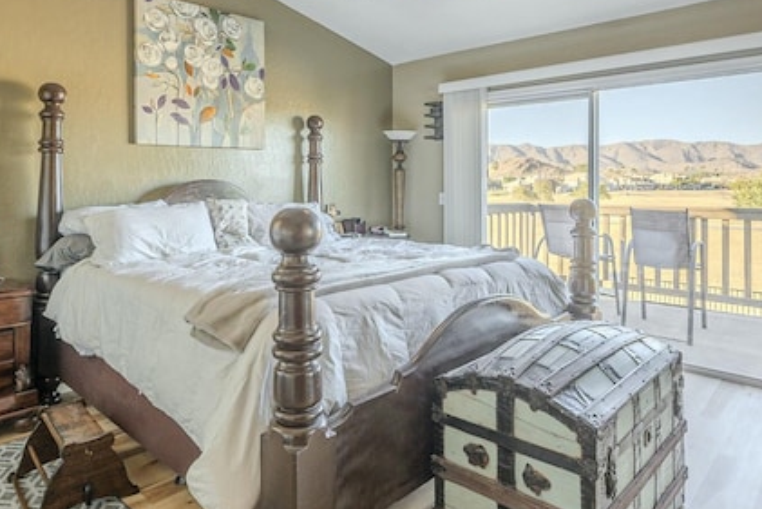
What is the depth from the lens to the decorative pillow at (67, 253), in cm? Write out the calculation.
Edges: (36, 267), (90, 237)
Actual size across the view ≈ 34.4 cm
Apparent size = √((90 − 36)² + (267 − 237)²) = 62 px
Focal length ≈ 540 px
Depth = focal length × actual size ÷ apparent size = 540 × 34.4 ÷ 62 = 299.6 cm
